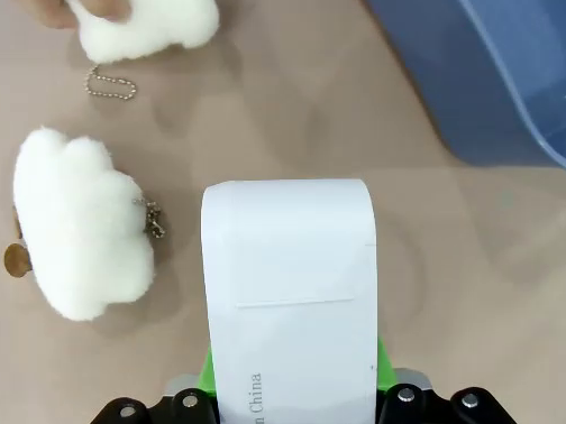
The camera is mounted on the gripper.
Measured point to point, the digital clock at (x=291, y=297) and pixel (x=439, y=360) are 177 millimeters apart.
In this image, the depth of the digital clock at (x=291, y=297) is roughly 101 millimeters.
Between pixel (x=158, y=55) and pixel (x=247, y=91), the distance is 59 millimeters.
